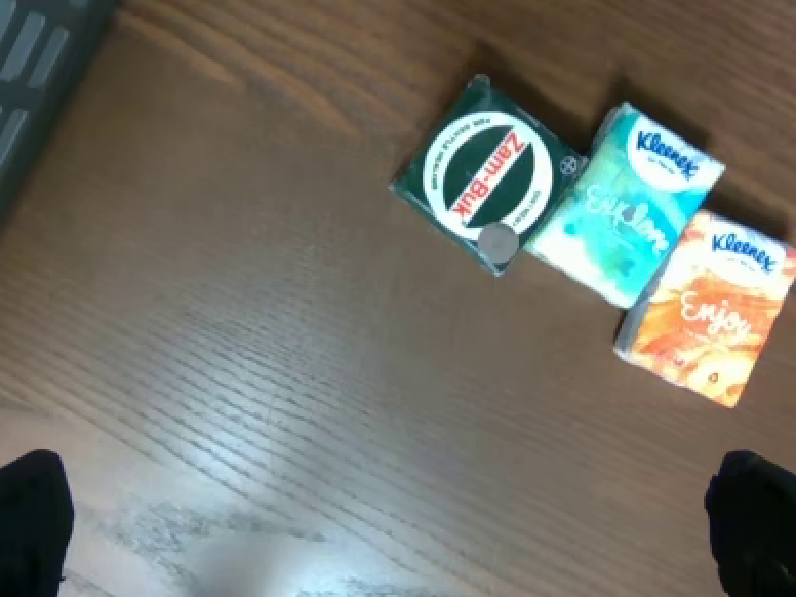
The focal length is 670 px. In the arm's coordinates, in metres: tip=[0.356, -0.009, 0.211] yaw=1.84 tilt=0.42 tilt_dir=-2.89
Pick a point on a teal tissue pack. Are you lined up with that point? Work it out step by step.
Teal tissue pack: pixel (608, 236)
Spot straight below the gripper: (375, 312)
Gap right in the image: about 0.098 m
Gap up in the image: about 0.036 m
Image right, in the arm's axes = (cos(yaw), sin(yaw)) = (cos(1.84), sin(1.84)) = (-0.266, 0.964)
Image up, in the arm's axes = (-sin(yaw), cos(yaw)) = (-0.964, -0.266)
Move = gap right * image right + gap up * image up = 0.098 * (-0.266, 0.964) + 0.036 * (-0.964, -0.266) = (-0.061, 0.085) m
Goal = tip + move = (0.356, -0.009) + (-0.061, 0.085) = (0.295, 0.076) m
Length of the move = sqrt((-0.061)^2 + 0.085^2) = 0.105 m
Lined up (within 0.02 m)? 0.105 >= 0.02, so no
